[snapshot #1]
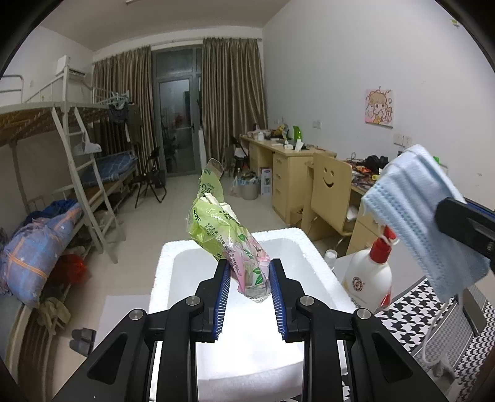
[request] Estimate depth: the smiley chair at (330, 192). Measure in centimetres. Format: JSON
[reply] {"result_cm": 108}
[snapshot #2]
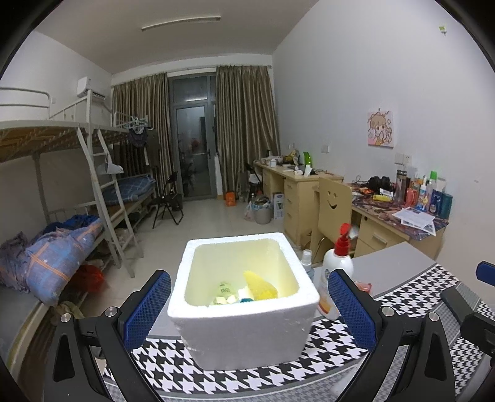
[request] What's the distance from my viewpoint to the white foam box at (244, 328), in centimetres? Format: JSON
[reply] {"result_cm": 19}
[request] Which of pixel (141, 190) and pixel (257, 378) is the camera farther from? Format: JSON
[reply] {"result": "pixel (141, 190)"}
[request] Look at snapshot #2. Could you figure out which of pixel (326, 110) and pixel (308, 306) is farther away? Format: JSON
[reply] {"result": "pixel (326, 110)"}
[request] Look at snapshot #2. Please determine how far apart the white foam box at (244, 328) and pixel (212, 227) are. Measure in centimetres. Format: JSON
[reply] {"result_cm": 248}
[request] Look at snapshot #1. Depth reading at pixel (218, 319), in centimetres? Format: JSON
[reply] {"result_cm": 7}
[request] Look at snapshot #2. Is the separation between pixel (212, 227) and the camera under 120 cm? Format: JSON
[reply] {"result": false}
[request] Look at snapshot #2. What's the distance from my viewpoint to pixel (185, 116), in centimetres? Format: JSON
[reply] {"result_cm": 330}
